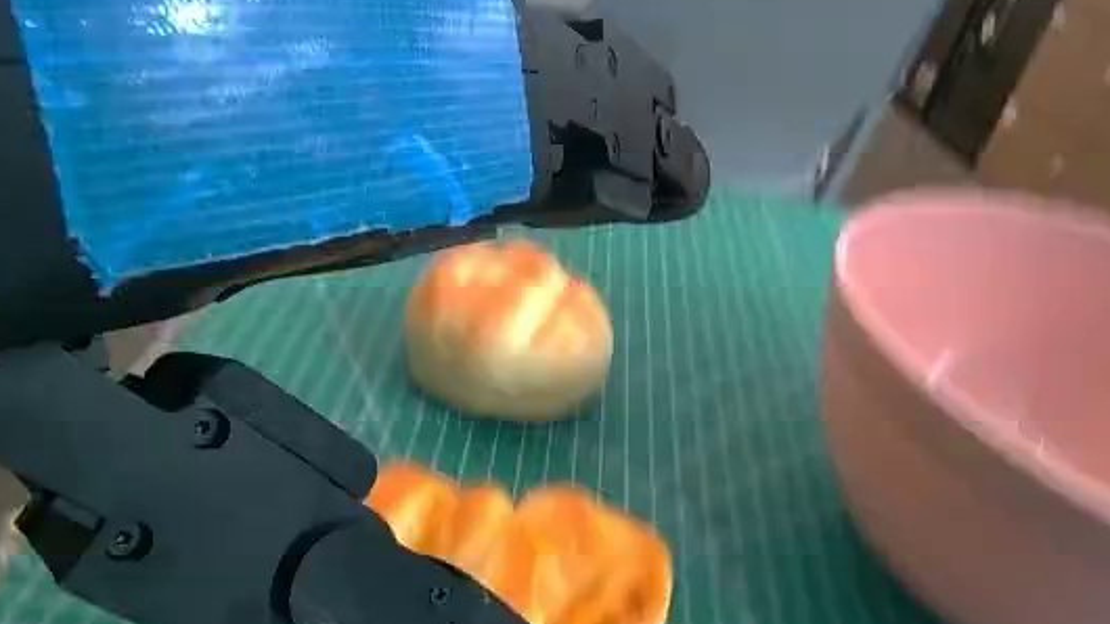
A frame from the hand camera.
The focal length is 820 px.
[request] What distance separates the round bun from the camera? Give it in cm. Write "not visible" for anything that's not in the picture.
[reply] 28
[request] Do you see a pink bowl anywhere? (Y/N)
[reply] Y
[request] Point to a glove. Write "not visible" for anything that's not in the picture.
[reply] not visible
